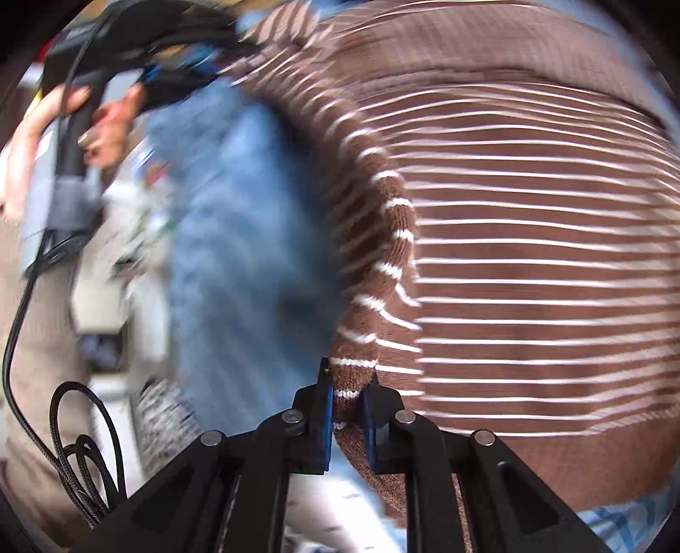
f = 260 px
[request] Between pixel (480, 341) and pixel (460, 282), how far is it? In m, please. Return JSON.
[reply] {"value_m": 0.036}
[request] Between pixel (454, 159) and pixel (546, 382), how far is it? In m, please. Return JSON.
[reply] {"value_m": 0.149}
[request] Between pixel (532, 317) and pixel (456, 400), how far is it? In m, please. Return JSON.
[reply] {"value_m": 0.065}
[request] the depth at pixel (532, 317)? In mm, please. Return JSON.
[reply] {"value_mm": 120}
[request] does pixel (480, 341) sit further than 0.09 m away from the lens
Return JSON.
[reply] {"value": true}
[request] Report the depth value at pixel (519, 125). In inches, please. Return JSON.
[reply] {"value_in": 4.6}
